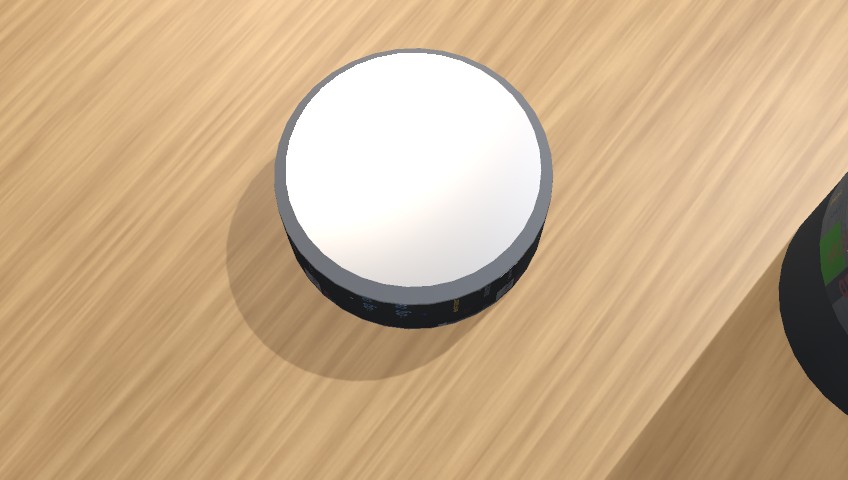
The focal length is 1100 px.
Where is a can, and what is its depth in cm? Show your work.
Pixel: (413, 187)
Endpoints: (413, 48), (413, 328)
Apparent size = 328 − 48 = 280 px
Real size ≈ 8.7 cm
Depth = focal length × real size / apparent size = 1100 × 8.7 / 280 = 34.2 cm
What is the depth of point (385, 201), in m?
0.326
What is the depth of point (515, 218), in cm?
32.4
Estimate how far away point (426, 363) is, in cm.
34.5
